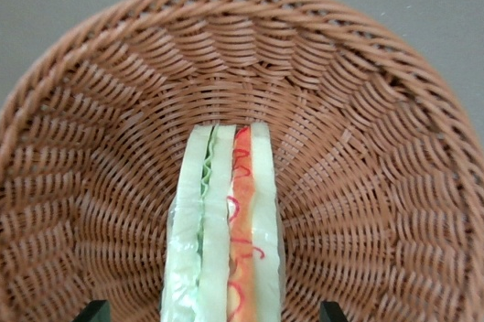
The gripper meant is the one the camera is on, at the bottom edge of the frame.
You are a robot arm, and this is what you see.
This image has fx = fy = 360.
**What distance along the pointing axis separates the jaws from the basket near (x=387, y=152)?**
6.7 centimetres

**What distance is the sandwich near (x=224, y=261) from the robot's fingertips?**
2.5 centimetres

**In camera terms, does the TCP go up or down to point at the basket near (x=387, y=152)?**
up

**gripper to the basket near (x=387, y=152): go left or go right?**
right

